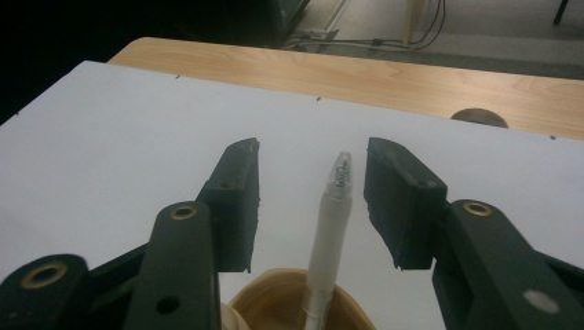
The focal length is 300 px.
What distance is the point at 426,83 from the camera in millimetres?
331

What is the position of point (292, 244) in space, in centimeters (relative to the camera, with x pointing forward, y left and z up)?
(22.5, -0.1, -6.0)

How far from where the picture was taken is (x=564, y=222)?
198mm

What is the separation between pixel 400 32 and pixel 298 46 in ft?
1.777

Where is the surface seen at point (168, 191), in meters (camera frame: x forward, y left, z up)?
(0.278, 0.114, -0.025)

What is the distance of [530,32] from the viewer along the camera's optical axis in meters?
1.380

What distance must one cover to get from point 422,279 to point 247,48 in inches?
15.10

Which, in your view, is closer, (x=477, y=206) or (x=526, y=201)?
(x=477, y=206)

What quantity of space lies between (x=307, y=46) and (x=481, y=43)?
2.763 feet

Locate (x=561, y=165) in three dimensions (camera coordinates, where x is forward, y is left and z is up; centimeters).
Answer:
(22.2, -20.2, -0.1)

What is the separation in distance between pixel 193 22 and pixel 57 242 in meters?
1.157

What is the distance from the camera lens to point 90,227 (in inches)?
10.59

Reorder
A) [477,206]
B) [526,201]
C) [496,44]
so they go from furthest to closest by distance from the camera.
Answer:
[496,44] > [526,201] > [477,206]

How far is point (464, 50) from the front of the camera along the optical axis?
4.549ft

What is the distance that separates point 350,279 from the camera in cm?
20.1

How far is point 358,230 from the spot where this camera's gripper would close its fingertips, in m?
0.124

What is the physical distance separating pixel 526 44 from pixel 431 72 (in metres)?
1.408

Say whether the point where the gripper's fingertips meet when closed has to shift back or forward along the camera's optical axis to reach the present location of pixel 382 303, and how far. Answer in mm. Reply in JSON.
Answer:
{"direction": "forward", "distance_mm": 77}

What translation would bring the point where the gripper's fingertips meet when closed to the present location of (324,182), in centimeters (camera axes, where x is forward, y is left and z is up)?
(14.0, -1.9, -0.8)

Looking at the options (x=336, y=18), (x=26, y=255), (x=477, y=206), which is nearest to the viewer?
(x=477, y=206)

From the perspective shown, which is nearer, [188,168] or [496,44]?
[188,168]

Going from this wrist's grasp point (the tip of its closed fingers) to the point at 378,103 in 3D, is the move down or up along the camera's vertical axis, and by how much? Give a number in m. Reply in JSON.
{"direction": "up", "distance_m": 0.073}

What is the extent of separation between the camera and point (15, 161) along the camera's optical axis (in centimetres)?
34.8

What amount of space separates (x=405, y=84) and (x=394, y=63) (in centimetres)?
4.1

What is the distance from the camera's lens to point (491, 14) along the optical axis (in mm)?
1519

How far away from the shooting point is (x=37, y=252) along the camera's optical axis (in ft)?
0.861

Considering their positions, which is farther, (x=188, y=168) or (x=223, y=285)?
(x=188, y=168)
